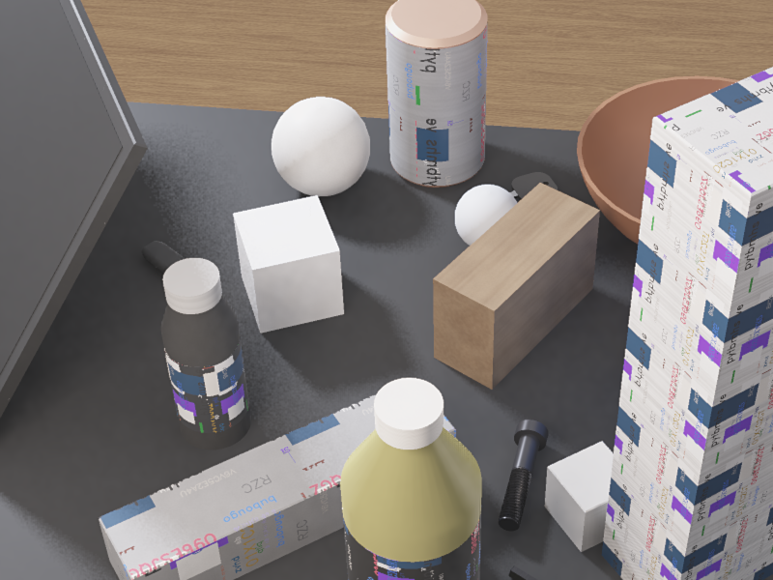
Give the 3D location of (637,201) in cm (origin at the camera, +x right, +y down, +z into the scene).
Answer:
(16.8, -5.9, 99.0)

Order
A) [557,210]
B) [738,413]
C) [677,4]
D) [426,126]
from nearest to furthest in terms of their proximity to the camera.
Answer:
[738,413]
[557,210]
[426,126]
[677,4]

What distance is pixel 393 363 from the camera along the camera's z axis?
89.7 cm

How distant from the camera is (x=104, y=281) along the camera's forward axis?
958 millimetres

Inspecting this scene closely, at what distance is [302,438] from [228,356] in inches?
2.39

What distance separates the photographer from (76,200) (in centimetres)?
79.1

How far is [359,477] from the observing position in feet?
2.169

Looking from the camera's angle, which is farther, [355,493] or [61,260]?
[61,260]

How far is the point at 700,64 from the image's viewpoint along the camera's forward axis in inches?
101.35

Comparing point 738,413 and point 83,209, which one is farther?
point 83,209

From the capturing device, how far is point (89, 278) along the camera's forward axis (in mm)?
960

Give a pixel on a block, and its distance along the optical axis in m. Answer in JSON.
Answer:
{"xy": [581, 494], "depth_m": 0.777}

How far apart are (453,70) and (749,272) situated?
0.398 metres

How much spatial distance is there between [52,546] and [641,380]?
0.340 metres

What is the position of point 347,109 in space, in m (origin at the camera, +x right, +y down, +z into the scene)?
(-0.026, -0.120, 0.983)

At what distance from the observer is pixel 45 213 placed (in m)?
0.820

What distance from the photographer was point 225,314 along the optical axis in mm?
799

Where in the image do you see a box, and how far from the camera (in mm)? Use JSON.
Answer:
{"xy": [242, 506], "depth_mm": 773}

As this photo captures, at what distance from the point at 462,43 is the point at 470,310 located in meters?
0.188
